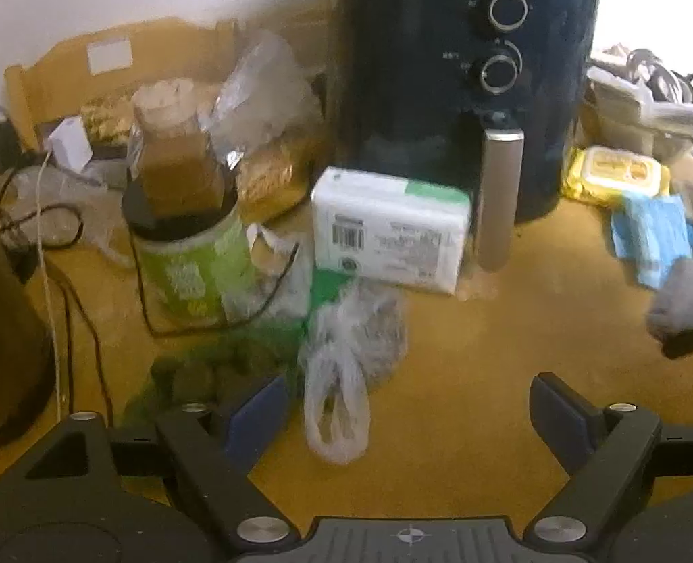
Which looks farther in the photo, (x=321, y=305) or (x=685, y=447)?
(x=321, y=305)

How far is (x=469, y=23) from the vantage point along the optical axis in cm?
33.9

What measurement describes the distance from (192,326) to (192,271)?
67 millimetres

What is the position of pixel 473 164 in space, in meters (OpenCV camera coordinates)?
(0.109, -0.102, 0.418)

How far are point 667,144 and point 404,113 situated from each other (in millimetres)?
370

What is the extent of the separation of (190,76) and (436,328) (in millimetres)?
527

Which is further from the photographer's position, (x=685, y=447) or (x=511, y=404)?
(x=511, y=404)

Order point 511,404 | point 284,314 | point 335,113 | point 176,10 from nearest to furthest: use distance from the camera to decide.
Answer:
point 511,404, point 284,314, point 335,113, point 176,10

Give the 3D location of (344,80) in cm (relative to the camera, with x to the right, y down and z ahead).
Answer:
(-0.5, -17.9, 42.2)

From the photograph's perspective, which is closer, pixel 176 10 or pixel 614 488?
pixel 614 488

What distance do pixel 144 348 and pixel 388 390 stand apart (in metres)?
0.220

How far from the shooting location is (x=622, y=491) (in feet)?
0.213

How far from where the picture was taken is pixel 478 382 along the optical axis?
1.277 feet

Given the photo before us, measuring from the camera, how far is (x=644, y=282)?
44.2 cm

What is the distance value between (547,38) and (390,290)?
0.260 metres

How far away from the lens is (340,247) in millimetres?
445

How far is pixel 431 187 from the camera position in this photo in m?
0.418

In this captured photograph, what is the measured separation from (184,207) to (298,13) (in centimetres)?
43.7

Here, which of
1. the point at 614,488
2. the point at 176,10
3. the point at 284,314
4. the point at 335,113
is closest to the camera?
the point at 614,488

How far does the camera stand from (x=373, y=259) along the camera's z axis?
1.454ft

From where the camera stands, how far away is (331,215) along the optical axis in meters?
0.425

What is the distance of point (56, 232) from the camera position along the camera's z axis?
0.516 m

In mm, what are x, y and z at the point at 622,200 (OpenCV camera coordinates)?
(313, -92, 505)
